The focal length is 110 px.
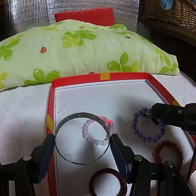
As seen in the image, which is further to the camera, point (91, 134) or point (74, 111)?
point (74, 111)

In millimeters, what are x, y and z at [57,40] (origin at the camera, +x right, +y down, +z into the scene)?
(-107, -162, 274)

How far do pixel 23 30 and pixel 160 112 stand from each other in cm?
96.6

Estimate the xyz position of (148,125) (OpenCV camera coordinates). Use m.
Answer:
(0.097, 0.049, 0.197)

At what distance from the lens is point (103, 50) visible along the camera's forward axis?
0.30m

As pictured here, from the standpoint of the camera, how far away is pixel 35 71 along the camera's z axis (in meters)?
0.26

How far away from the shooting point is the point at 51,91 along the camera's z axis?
0.22 meters

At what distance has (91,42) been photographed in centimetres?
29.2

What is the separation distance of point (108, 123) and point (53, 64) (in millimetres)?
197

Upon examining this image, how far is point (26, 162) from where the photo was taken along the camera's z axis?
5.9 cm

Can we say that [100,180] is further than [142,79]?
No

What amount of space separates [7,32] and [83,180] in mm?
1024

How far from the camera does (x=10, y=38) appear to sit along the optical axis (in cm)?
27.7

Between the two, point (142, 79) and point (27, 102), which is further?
point (142, 79)

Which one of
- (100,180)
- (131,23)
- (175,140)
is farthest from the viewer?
(131,23)

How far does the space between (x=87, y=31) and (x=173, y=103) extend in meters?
0.33

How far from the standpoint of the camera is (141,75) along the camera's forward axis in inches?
12.17

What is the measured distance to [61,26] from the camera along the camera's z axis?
36.9 cm

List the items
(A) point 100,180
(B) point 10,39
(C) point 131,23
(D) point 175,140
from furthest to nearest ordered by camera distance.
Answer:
1. (C) point 131,23
2. (B) point 10,39
3. (D) point 175,140
4. (A) point 100,180

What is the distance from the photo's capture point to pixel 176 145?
6.19 inches

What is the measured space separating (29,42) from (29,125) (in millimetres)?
241

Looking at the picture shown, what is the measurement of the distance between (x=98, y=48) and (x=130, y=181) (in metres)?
0.30

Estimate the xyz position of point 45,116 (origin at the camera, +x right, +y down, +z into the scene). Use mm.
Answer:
(-99, 36, 200)
